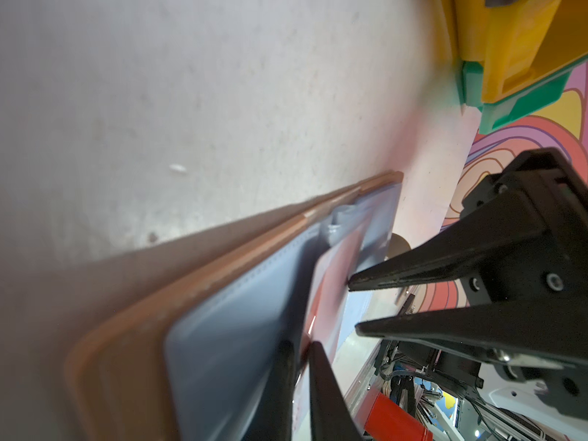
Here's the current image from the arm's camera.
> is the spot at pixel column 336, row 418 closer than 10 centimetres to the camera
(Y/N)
Y
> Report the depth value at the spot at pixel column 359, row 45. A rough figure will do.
The distance between the lens and the spot at pixel column 359, row 45 is 7 centimetres.
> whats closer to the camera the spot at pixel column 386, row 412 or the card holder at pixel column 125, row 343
Looking at the spot at pixel column 386, row 412 and the card holder at pixel column 125, row 343, what sits nearer the lens is the card holder at pixel column 125, row 343.
